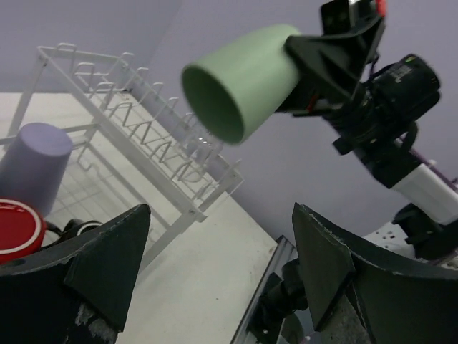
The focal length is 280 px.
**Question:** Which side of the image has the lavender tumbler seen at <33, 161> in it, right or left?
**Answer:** left

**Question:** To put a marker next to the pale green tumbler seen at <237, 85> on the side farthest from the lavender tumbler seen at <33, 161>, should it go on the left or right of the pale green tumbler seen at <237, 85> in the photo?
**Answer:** right

